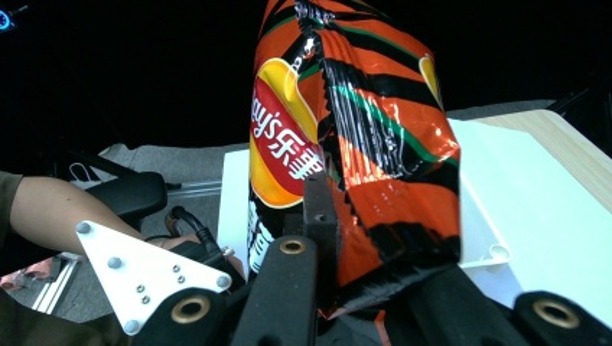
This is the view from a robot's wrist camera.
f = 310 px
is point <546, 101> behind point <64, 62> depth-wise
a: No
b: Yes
b: Yes
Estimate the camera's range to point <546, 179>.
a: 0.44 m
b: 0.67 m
a: 0.44 m
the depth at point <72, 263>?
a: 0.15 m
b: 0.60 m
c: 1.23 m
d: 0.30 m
c: 1.23 m
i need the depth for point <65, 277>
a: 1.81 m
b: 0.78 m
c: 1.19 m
c: 1.19 m
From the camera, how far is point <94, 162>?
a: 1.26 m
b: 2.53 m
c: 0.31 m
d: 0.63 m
a: 1.26 m
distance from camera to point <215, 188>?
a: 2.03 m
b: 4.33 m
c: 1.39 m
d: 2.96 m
c: 1.39 m
